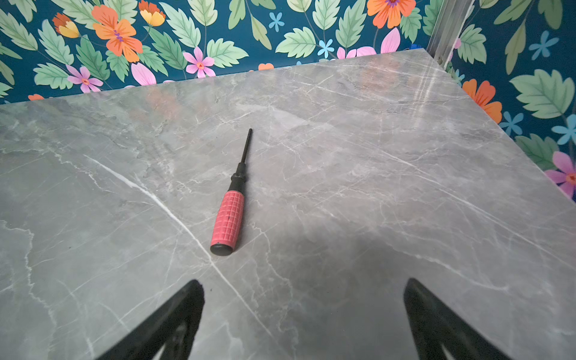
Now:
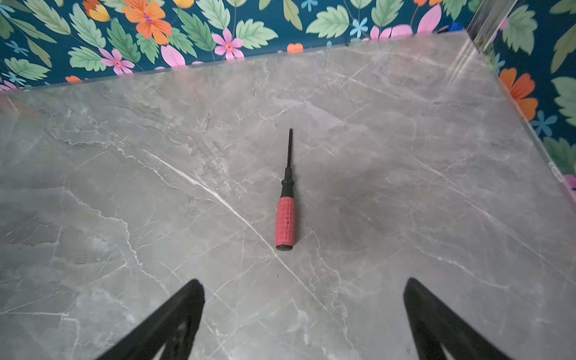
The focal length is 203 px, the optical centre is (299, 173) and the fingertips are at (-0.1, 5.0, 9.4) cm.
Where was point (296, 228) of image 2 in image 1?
[241, 228]
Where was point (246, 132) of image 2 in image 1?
[203, 134]
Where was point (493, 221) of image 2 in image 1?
[476, 210]
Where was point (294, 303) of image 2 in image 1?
[226, 327]
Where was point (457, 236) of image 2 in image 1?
[437, 229]
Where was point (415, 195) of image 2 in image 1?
[384, 187]
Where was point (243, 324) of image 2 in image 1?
out of view
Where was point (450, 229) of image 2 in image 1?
[427, 221]
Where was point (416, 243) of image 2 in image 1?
[388, 240]
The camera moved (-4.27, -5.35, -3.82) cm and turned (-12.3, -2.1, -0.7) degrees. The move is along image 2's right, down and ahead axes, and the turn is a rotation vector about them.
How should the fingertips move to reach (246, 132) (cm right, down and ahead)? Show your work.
In image 1: (203, 134)
Lens distortion: small
Without the rotation = (203, 134) rotated by (12.3, 2.1, 0.7) degrees = (207, 86)
Shift in y = 86 - 132 = -46 px
Pixels from centre = 86 - 173 = -87 px
Depth = (focal length · move down - pixels from centre · move ahead) / shift = (203 · (-5.35) - (-87) · (-3.82)) / (-46) = (-1086.05 - 332.34) / (-46) = -1418.39 / (-46) = 30.8 cm
Right of the camera ≈ -8.1 cm
Down from the camera ≈ -5.9 cm
Offset = (right, down, depth) - fingertips = (-8.1, -5.9, 30.8) - (-0.1, 5.0, 9.4) = (-8.0, -10.9, 21.4) cm
Between the fingers? no
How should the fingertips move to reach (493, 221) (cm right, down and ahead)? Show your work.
In image 1: (476, 210)
Lens distortion: small
Without the rotation = (476, 210) rotated by (12.3, 2.1, 0.7) degrees = (486, 169)
Shift in y = 169 - 221 = -52 px
Pixels from centre = 169 - 173 = -4 px
Depth = (focal length · move down - pixels from centre · move ahead) / shift = (203 · (-5.35) - (-4) · (-3.82)) / (-52) = (-1086.05 - 15.28) / (-52) = -1101.33 / (-52) = 21.2 cm
Right of the camera ≈ 20.2 cm
Down from the camera ≈ 4.7 cm
Offset = (right, down, depth) - fingertips = (20.2, 4.7, 21.2) - (-0.1, 5.0, 9.4) = (20.3, -0.3, 11.8) cm
Between the fingers? no
